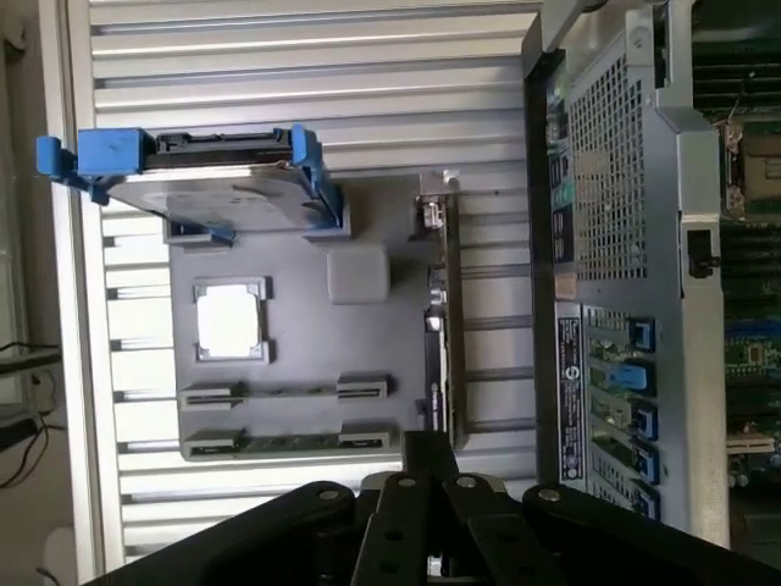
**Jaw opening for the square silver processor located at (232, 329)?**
The breadth of the square silver processor located at (232, 329) is about 1.8 inches.

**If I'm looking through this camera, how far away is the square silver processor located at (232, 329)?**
The distance between the lens and the square silver processor located at (232, 329) is 13.5 inches.

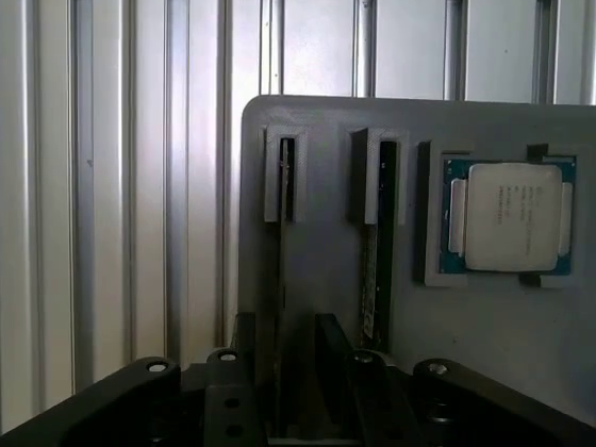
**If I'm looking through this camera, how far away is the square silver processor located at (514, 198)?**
The distance between the lens and the square silver processor located at (514, 198) is 6.3 inches.

